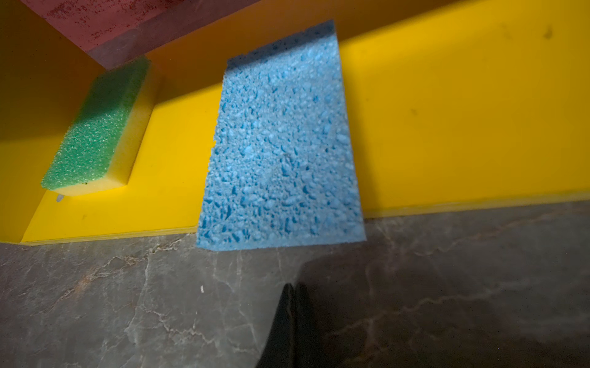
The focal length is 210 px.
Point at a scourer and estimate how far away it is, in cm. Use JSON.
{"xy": [95, 156], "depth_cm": 14.8}
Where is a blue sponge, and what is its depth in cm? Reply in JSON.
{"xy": [281, 197], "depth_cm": 9.1}
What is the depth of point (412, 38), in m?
0.12
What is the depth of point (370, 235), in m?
0.10
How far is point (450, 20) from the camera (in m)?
0.11
